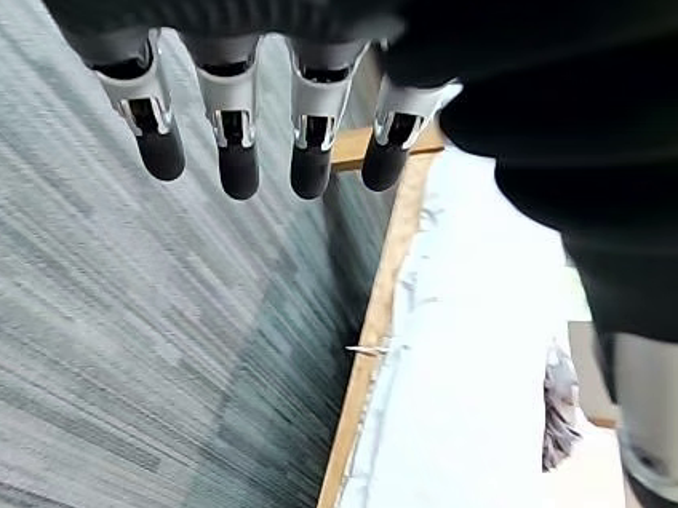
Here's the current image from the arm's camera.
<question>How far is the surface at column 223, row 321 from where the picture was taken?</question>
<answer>Roughly 101.8 centimetres from the viewpoint.</answer>
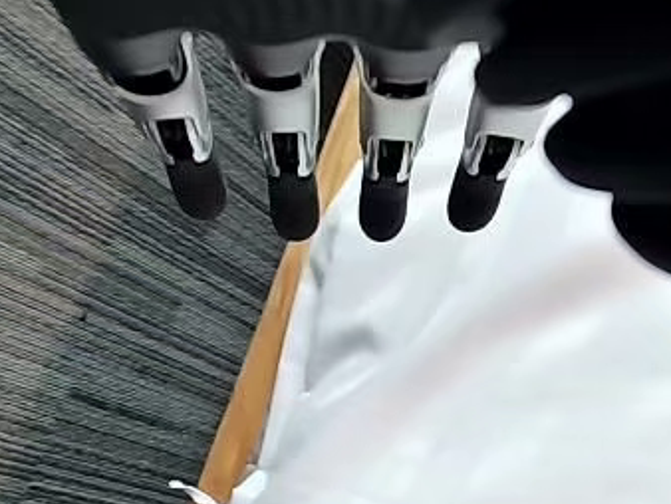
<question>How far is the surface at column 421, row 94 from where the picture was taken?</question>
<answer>Roughly 12.8 centimetres from the viewpoint.</answer>
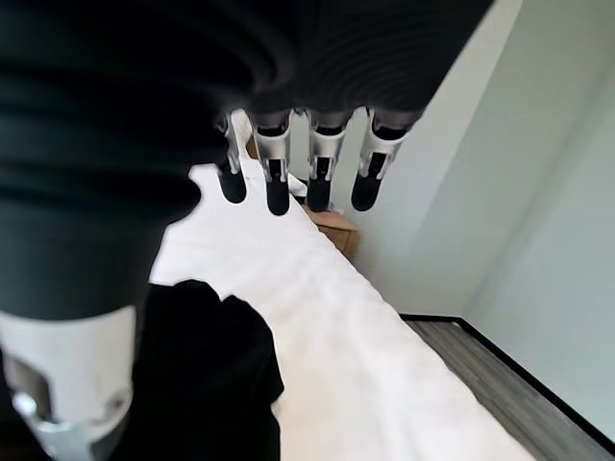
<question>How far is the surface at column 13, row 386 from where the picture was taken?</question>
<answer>Roughly 6.7 centimetres from the viewpoint.</answer>
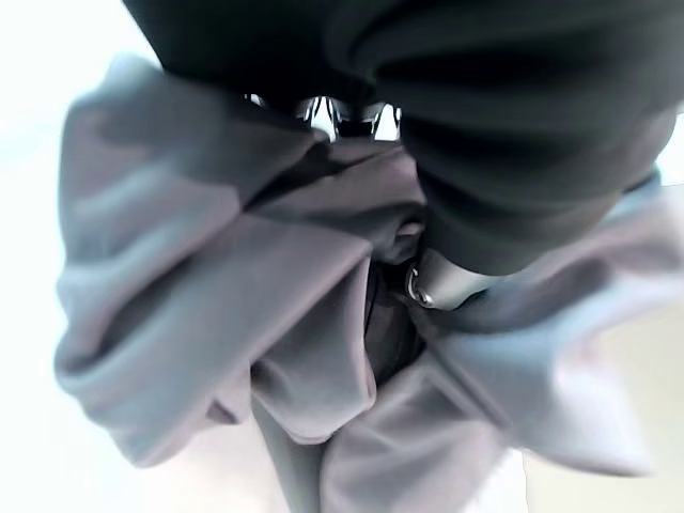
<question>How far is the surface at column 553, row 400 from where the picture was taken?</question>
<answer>Roughly 9.1 centimetres from the viewpoint.</answer>
